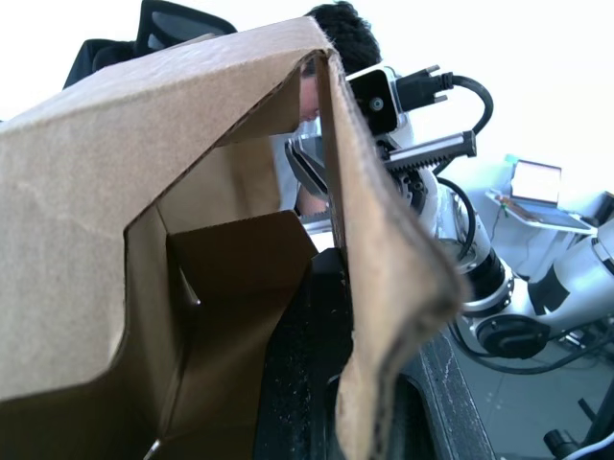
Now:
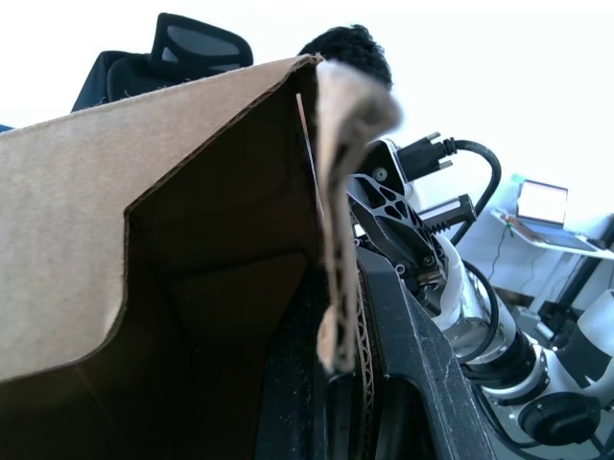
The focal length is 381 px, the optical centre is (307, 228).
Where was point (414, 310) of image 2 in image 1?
on the gripper
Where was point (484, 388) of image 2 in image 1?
hidden
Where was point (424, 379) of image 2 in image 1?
on the gripper
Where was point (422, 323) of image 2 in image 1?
on the gripper
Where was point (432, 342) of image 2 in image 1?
on the gripper
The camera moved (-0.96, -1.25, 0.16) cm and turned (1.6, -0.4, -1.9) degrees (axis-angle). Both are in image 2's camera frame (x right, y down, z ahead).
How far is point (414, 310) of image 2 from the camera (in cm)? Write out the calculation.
Same point in image 1: it moves with the camera, so can't triangulate
Depth by eye ≈ 7.2 cm
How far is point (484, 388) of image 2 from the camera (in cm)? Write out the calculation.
Same point in image 1: hidden, so can't triangulate
Depth by eye ≈ 31.8 cm
